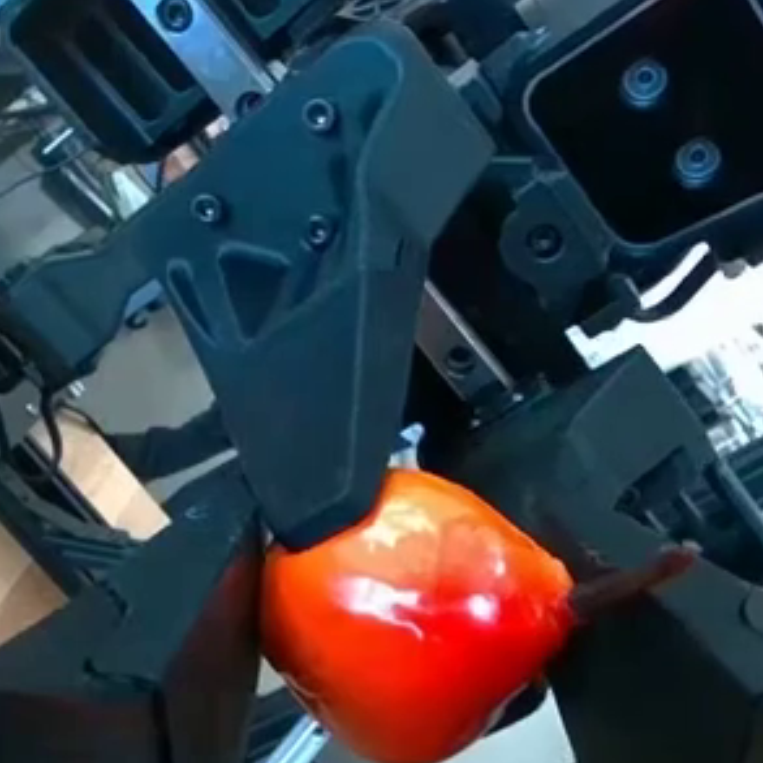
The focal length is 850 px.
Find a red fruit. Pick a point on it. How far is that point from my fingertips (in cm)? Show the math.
Where the fingertips would meet: pixel (390, 524), depth: about 11.0 cm
Red fruit: pixel (412, 610), depth: about 8.3 cm
Ahead = object depth - fingertip depth = 8.3 - 11.0 = -2.7 cm
Right of the fingertips: about 0.0 cm
Down from the fingertips: about 0.4 cm
Straight-line distance = sqrt(ahead^2 + right^2 + down^2) = sqrt((-2.7)^2 + 0.0^2 + 0.4^2) = 2.7 cm
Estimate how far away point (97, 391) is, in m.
2.49
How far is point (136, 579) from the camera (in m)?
0.07
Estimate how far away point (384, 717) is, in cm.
8.5
